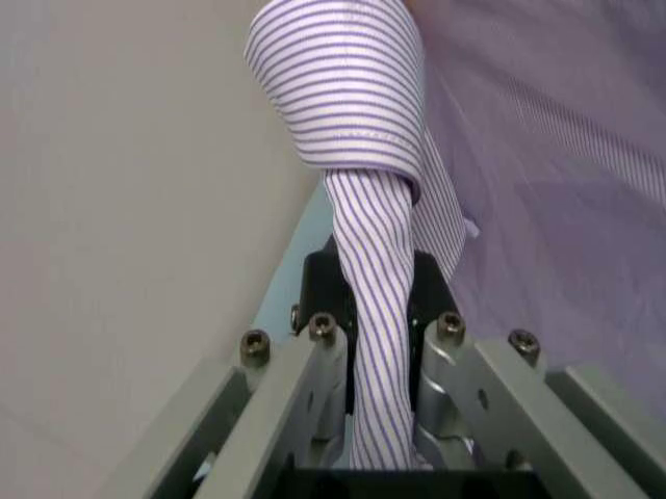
A string stretched from pixel 246,320 to pixel 315,241 would measure 17.8 cm.
Along the camera's viewing axis, pixel 315,241 is 68.5 cm out.
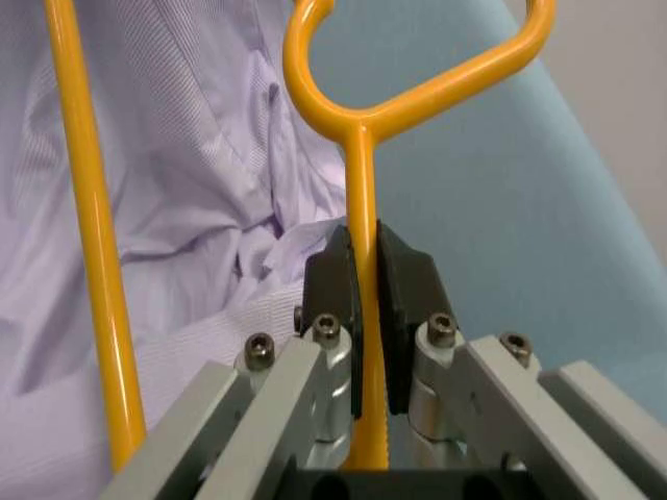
A string stretched from pixel 364,217 to pixel 355,225 would measure 0.4 cm.
Along the camera's viewing axis, pixel 365,172 is 12.9 cm out.
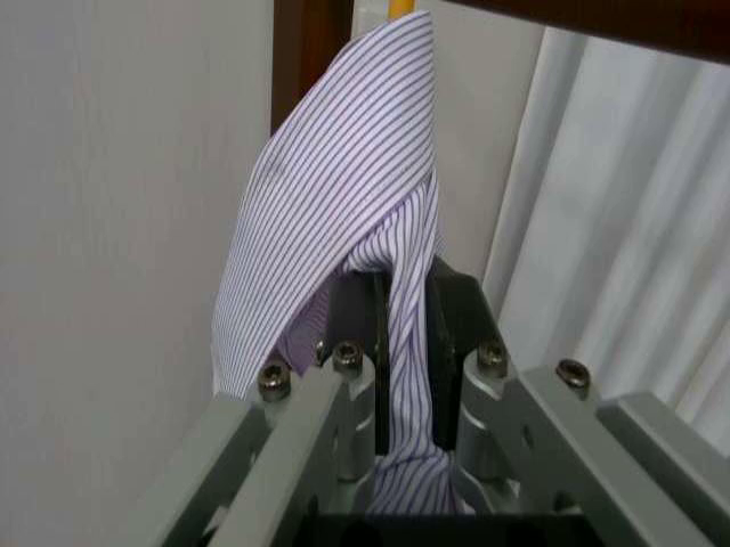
A string stretched from the shirt @ 342,182 to pixel 329,225 would measure 1.2 cm.
Along the camera's viewing axis, the shirt @ 342,182 is 13.3 cm out.
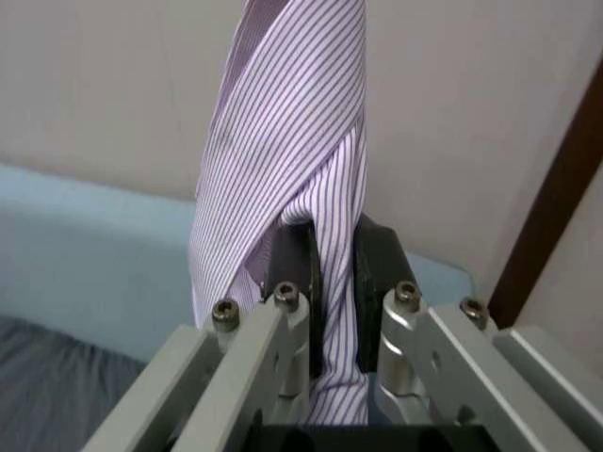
A string stretched from pixel 577,42 to pixel 177,317 would measure 87.9 cm.
Along the camera's viewing axis, pixel 174,212 is 74.0 cm out.
